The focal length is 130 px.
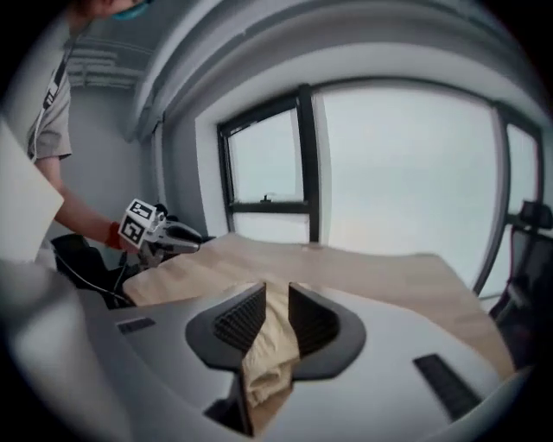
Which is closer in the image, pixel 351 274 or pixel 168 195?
pixel 351 274

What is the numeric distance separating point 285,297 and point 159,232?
1.297 ft

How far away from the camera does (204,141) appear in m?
1.05

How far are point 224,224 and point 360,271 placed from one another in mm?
1286

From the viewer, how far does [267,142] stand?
40.82 inches

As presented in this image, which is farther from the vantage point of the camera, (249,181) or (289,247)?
(249,181)

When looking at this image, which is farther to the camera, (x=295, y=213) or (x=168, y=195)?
(x=168, y=195)

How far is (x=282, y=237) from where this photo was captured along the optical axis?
1.18 metres

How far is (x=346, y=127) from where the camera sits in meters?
0.73

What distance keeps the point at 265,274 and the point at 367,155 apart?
37.52 inches

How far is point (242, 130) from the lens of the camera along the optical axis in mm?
1098

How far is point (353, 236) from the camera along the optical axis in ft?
2.96

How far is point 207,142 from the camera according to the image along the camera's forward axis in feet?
3.55

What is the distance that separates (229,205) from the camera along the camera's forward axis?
53.03 inches

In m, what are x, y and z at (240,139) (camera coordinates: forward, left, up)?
(1.155, 0.354, 0.791)

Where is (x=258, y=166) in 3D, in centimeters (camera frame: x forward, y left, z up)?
(114.8, 16.1, 48.6)

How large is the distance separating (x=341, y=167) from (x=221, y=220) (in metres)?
1.22
